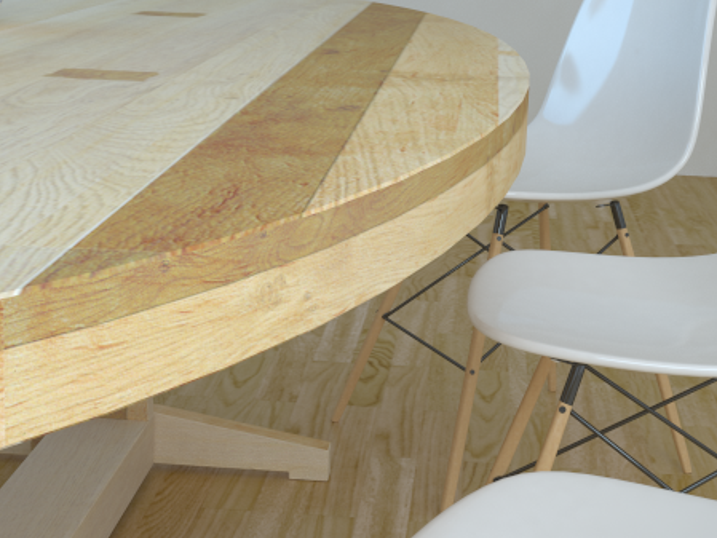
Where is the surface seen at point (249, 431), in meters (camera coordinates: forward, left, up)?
(2.22, 0.17, -0.25)

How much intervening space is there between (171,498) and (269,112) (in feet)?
3.87

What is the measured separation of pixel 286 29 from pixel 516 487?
856mm

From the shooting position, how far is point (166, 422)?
2220 millimetres

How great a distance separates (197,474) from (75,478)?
295 millimetres

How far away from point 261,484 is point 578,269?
74cm

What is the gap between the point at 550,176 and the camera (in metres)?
2.32

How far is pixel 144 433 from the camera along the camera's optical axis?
85.0 inches

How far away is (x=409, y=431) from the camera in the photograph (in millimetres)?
2432

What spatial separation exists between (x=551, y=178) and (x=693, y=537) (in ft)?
4.47

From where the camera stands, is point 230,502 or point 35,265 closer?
point 35,265

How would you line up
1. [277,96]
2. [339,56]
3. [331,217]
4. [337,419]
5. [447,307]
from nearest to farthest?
[331,217] → [277,96] → [339,56] → [337,419] → [447,307]

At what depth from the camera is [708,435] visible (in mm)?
2456

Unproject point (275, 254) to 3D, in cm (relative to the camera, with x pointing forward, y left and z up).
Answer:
(73, 4, 1)

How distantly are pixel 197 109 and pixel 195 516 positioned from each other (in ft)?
3.68

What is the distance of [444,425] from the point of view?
247 centimetres

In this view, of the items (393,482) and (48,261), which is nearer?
(48,261)

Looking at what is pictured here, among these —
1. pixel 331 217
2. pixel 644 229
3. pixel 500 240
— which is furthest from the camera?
pixel 644 229

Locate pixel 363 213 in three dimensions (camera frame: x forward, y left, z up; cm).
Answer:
(81, 0, 3)

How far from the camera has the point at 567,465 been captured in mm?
2311

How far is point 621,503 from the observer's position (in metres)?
1.03

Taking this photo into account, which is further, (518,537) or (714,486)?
(714,486)

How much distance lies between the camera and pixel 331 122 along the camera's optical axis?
104 centimetres
